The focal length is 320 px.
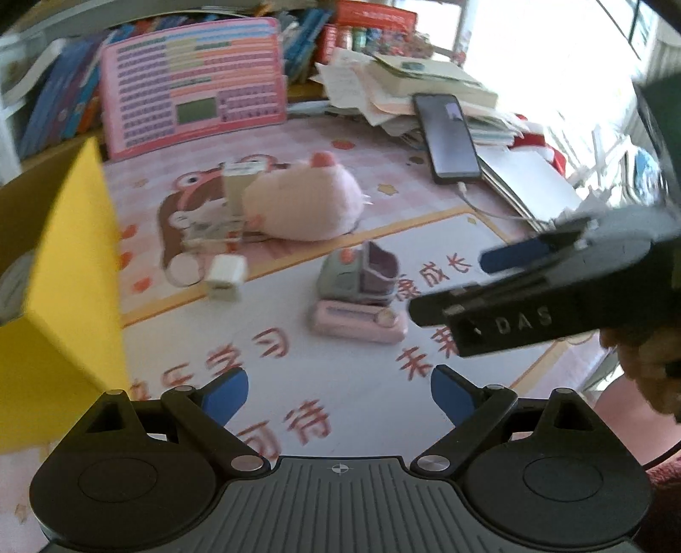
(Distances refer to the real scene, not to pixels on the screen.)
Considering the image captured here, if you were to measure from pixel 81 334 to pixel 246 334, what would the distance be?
12.2 centimetres

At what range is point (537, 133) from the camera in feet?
2.334

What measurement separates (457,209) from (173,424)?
383mm

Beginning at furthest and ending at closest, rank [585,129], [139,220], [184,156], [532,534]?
[585,129] > [184,156] > [139,220] > [532,534]

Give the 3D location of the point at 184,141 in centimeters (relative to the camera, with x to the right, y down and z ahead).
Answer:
(-25.9, -24.9, 43.3)

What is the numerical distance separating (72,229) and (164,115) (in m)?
0.369

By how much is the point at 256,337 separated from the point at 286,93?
0.506 m

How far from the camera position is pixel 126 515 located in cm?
3.7

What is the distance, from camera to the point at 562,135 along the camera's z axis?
1.033 metres

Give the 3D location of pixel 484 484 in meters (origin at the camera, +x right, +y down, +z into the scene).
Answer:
(0.028, 0.038, 0.050)

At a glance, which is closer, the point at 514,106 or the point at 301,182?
the point at 301,182

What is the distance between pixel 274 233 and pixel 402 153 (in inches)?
11.77

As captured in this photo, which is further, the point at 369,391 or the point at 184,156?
the point at 184,156

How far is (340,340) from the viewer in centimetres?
23.4

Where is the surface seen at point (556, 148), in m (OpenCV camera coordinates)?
(0.901, -0.605, 1.005)

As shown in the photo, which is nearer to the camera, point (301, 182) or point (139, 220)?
point (301, 182)

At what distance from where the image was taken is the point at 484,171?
1.389 feet

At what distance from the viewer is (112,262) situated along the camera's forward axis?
0.754 feet

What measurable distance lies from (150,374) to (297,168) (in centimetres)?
19.8

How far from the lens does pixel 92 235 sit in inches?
7.32

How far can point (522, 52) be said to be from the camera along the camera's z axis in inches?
35.88

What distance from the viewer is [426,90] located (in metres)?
0.420

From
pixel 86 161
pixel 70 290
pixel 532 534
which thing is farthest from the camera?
pixel 86 161
